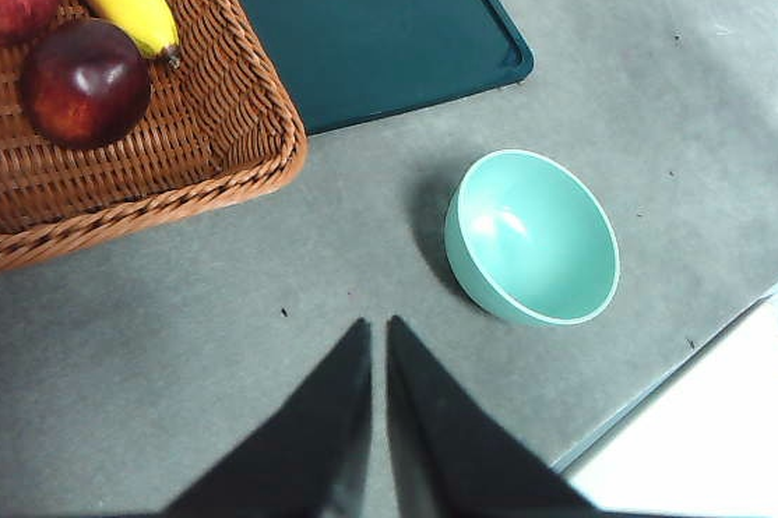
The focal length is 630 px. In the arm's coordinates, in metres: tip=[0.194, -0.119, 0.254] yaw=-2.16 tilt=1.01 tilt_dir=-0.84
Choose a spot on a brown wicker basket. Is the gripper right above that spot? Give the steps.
Brown wicker basket: pixel (224, 115)
Where the gripper would land: (208, 508)
Error right in the picture ≈ -0.026 m, after correcting for the viewing angle (in raw pixels, the point is right of the landing spot)
Error up in the picture ≈ 0.205 m
Picture right, in the arm's axes = (cos(yaw), sin(yaw)) = (cos(-2.16), sin(-2.16)) = (-0.556, -0.831)
Picture up, in the arm's axes = (-sin(yaw), cos(yaw)) = (0.831, -0.556)
Move = error right · picture right + error up · picture up = -0.026 · (-0.556, -0.831) + 0.205 · (0.831, -0.556) = (0.185, -0.092) m
Goal = tip + move = (0.194, -0.119) + (0.185, -0.092) = (0.379, -0.211) m
Distance to move = √(0.185² + (-0.092)²) = 0.207 m
Lined up (within 0.02 m)? 0.207 ≥ 0.02, so no
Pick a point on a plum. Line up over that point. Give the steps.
Plum: pixel (84, 80)
Where the gripper would land: (208, 508)
Error right in the picture ≈ -0.096 m
Error up in the picture ≈ 0.173 m
Picture right, in the arm's axes = (cos(yaw), sin(yaw)) = (cos(-2.16), sin(-2.16)) = (-0.556, -0.831)
Picture up, in the arm's axes = (-sin(yaw), cos(yaw)) = (0.831, -0.556)
Move = error right · picture right + error up · picture up = -0.096 · (-0.556, -0.831) + 0.173 · (0.831, -0.556) = (0.197, -0.016) m
Goal = tip + move = (0.194, -0.119) + (0.197, -0.016) = (0.391, -0.135) m
Distance to move = √(0.197² + (-0.016)²) = 0.198 m
Lined up to begin with (within 0.02 m)? 0.198 ≥ 0.02, so no
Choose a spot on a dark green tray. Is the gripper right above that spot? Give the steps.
Dark green tray: pixel (363, 21)
Where the gripper would land: (208, 508)
Error right in the picture ≈ 0.068 m
Error up in the picture ≈ 0.346 m
Picture right, in the arm's axes = (cos(yaw), sin(yaw)) = (cos(-2.16), sin(-2.16)) = (-0.556, -0.831)
Picture up, in the arm's axes = (-sin(yaw), cos(yaw)) = (0.831, -0.556)
Move = error right · picture right + error up · picture up = 0.068 · (-0.556, -0.831) + 0.346 · (0.831, -0.556) = (0.250, -0.249) m
Goal = tip + move = (0.194, -0.119) + (0.250, -0.249) = (0.444, -0.368) m
Distance to move = √(0.250² + (-0.249)²) = 0.353 m
Lined up (within 0.02 m)? 0.353 ≥ 0.02, so no
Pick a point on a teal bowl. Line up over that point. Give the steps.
Teal bowl: pixel (534, 238)
Where the gripper would land: (208, 508)
Error right in the picture ≈ 0.204 m
Error up in the picture ≈ 0.182 m
Picture right, in the arm's axes = (cos(yaw), sin(yaw)) = (cos(-2.16), sin(-2.16)) = (-0.556, -0.831)
Picture up, in the arm's axes = (-sin(yaw), cos(yaw)) = (0.831, -0.556)
Move = error right · picture right + error up · picture up = 0.204 · (-0.556, -0.831) + 0.182 · (0.831, -0.556) = (0.038, -0.271) m
Goal = tip + move = (0.194, -0.119) + (0.038, -0.271) = (0.232, -0.390) m
Distance to move = √(0.038² + (-0.271)²) = 0.274 m
Lined up to begin with (within 0.02 m)? 0.274 ≥ 0.02, so no
